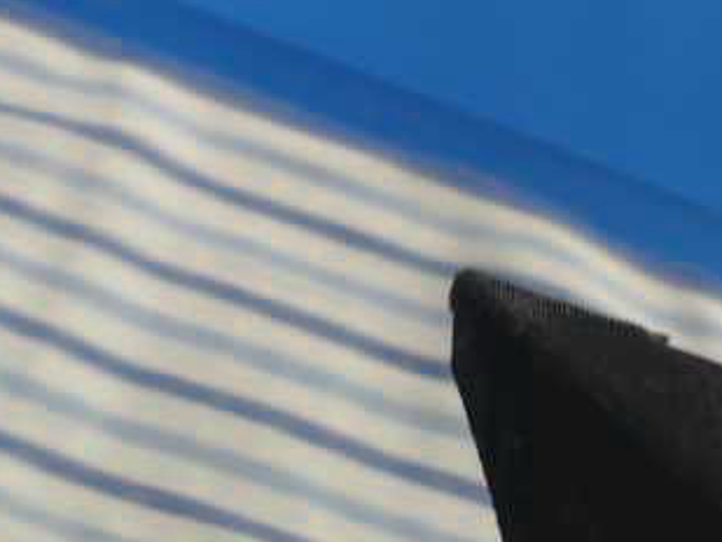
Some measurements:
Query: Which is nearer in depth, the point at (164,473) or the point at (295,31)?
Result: That would be the point at (164,473).
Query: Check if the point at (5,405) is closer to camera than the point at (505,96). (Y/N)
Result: Y
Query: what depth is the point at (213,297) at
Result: The point at (213,297) sits about 34.7 centimeters away.
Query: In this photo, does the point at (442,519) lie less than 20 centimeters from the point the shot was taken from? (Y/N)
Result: N
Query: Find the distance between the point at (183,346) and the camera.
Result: 34.0 centimeters.
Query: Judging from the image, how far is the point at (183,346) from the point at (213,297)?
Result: Close to 1.5 centimeters.
